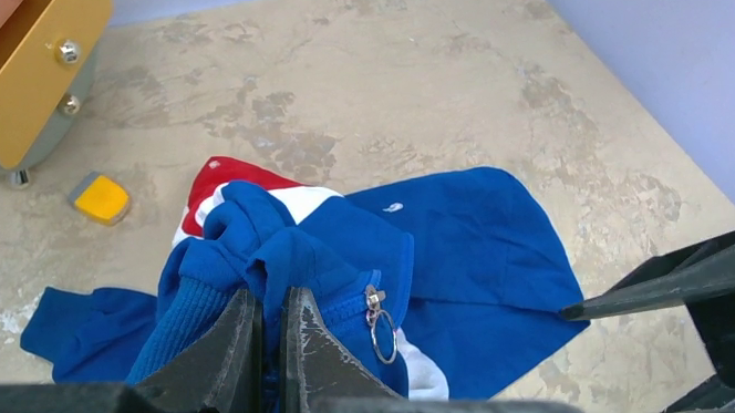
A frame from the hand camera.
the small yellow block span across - 59 mm.
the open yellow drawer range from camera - 379 mm.
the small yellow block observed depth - 493 mm.
